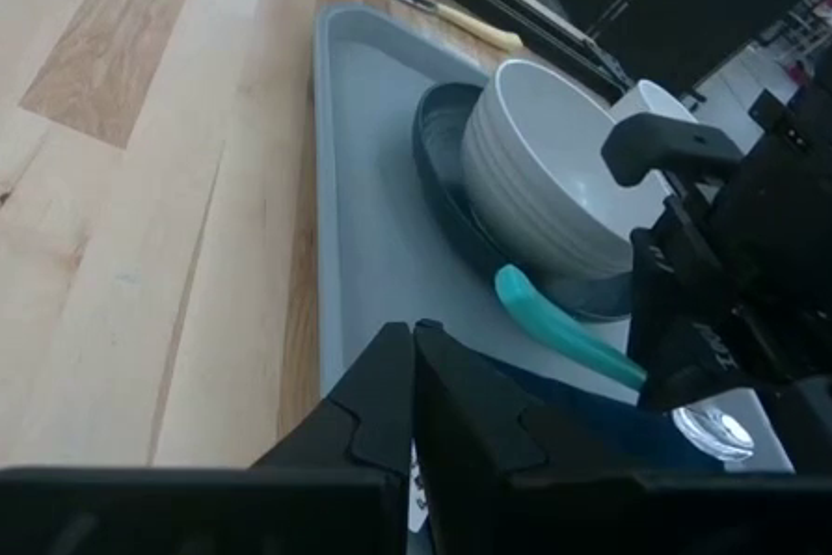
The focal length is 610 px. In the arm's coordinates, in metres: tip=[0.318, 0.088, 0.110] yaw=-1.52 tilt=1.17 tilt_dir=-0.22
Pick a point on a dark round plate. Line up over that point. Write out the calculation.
Dark round plate: pixel (447, 181)
Going straight down, the gripper lands at: (166, 523)
Offset right in the image ≈ 0.128 m
Offset up in the image ≈ 0.217 m
Image right, in the arm's axes = (cos(yaw), sin(yaw)) = (cos(-1.52), sin(-1.52)) = (0.051, -0.999)
Image up, in the arm's axes = (-sin(yaw), cos(yaw)) = (0.999, 0.051)
Move = offset right × image right + offset up × image up = 0.128 × (0.051, -0.999) + 0.217 × (0.999, 0.051) = (0.223, -0.117) m
New position = tip + move = (0.318, 0.088) + (0.223, -0.117) = (0.541, -0.029) m
Distance to move = √(0.223² + (-0.117)²) = 0.252 m
Lined up already (within 0.02 m)? 0.252 ≥ 0.02, so no
